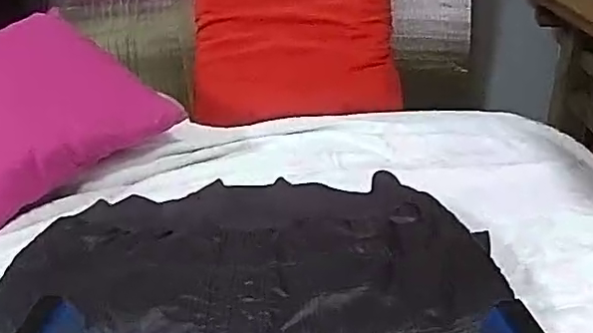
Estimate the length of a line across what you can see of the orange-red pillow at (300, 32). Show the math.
Actual span ≈ 38.9 cm
Endpoints: (196, 43), (390, 24)
Span in pixels = √((390 - 196)² + (43 - 24)²) = 195 px
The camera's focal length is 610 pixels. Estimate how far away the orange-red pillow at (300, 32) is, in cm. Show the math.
Distance from the camera = focal length · actual span / span in pixels = 610 · 38.9 / 195 = 121.7 cm
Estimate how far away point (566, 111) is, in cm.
134.0
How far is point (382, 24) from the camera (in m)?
1.21
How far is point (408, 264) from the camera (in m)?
0.59
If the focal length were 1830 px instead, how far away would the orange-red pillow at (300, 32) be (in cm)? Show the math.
Distance from the camera = focal length · actual span / span in pixels = 1830 · 38.9 / 195 = 365.1 cm
